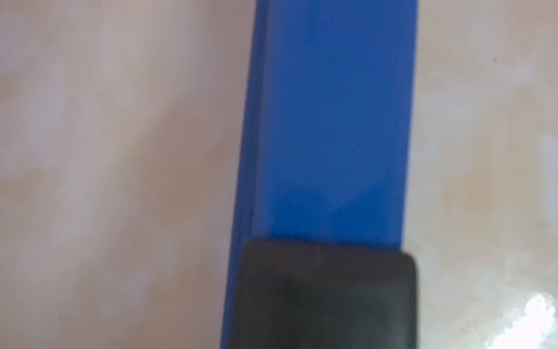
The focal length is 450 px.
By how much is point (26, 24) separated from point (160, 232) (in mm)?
55

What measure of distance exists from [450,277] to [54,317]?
3.75 inches

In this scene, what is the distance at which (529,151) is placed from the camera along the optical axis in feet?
0.35

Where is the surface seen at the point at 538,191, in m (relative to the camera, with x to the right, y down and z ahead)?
(0.064, 0.004, 0.107)

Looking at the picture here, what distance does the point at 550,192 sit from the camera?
0.11m

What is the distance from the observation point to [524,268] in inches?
4.18

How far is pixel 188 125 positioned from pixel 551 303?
9.7 cm

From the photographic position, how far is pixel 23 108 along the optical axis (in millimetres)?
108

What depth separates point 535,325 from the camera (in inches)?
4.17

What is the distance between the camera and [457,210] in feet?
0.35

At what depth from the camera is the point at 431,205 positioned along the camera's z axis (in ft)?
0.35

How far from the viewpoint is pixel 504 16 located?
0.11 metres

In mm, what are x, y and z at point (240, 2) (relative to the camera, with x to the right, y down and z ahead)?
(-9, -38, 108)

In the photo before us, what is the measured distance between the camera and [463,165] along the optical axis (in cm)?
10.7

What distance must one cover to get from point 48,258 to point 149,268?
2.4cm

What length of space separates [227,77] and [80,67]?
0.03m

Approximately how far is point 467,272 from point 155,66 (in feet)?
0.29

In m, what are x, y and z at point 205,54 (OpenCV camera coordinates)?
(-0.017, -0.026, 0.108)
